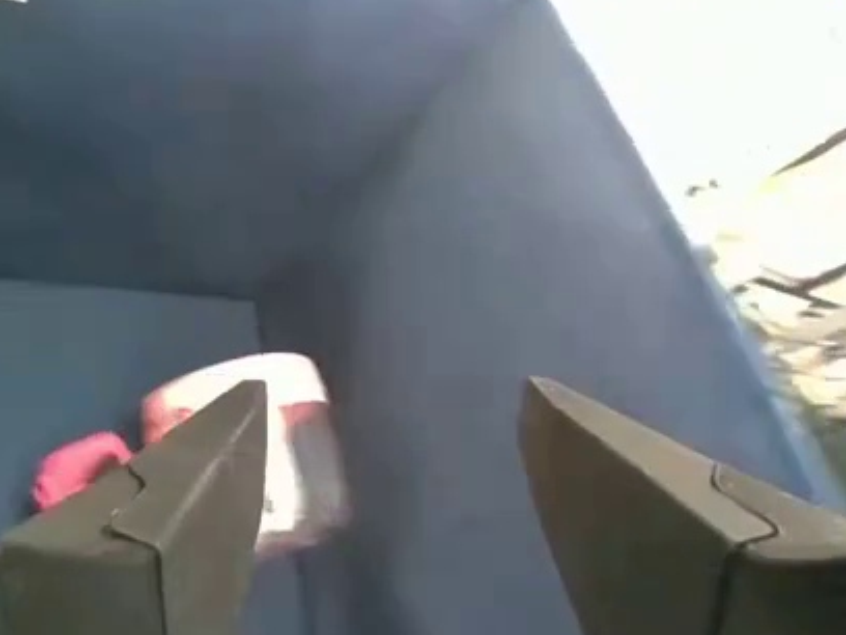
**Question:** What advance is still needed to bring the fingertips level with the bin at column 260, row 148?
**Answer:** 9.3 inches

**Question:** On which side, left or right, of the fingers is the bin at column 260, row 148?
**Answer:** left

